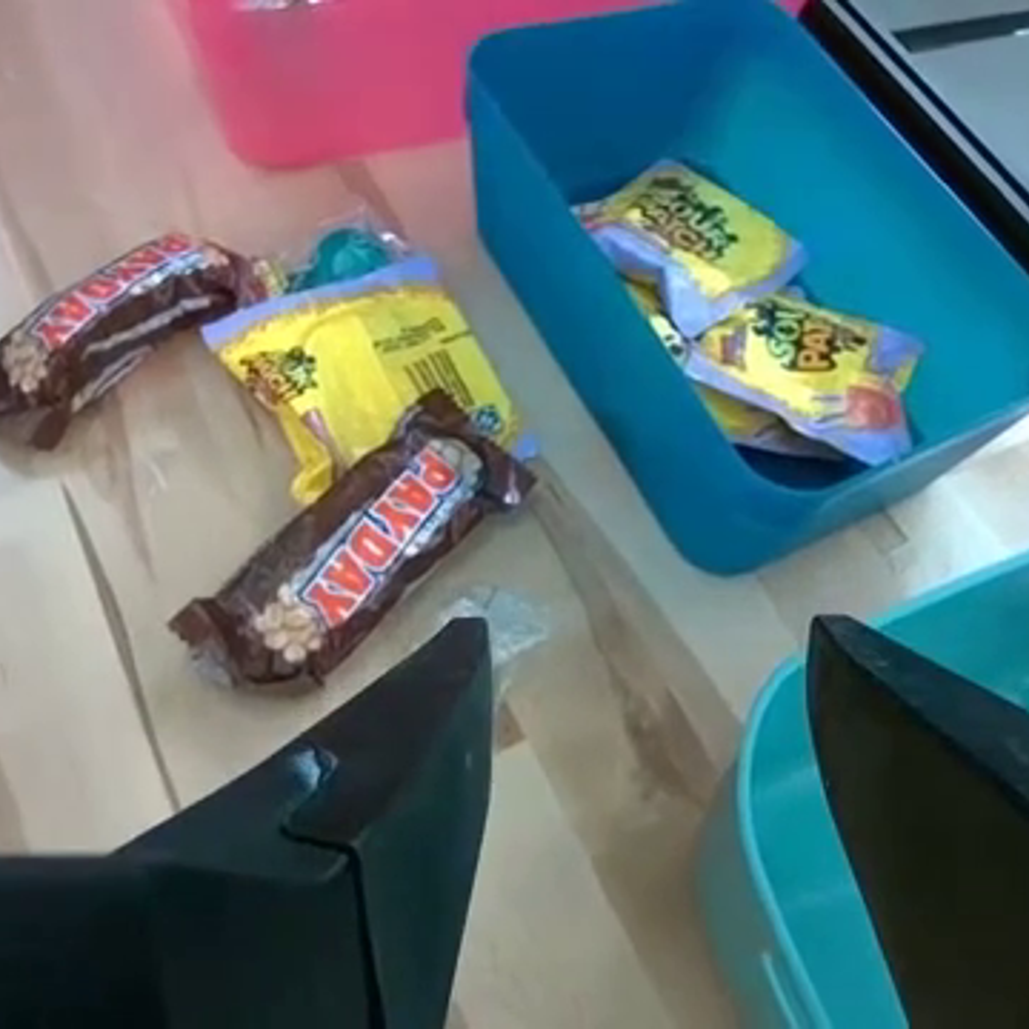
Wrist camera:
**For a two-finger grasp, how wide is the brown candy bar at (301, 601)?
Options: 0.034m | 0.017m**
0.034m

**Out of the yellow candy packet at (690, 241) and the brown candy bar at (301, 601), which one is the farther away?
Options: the brown candy bar | the yellow candy packet**
the yellow candy packet

